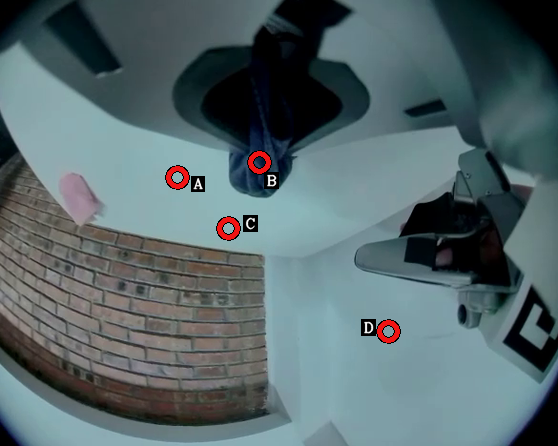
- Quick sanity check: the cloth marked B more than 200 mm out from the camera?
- No.
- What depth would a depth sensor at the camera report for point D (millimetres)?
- 296 mm.
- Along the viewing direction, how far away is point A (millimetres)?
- 169 mm.
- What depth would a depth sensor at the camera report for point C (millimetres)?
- 301 mm.
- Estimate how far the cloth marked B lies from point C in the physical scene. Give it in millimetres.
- 229 mm.
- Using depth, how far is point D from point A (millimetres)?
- 600 mm.
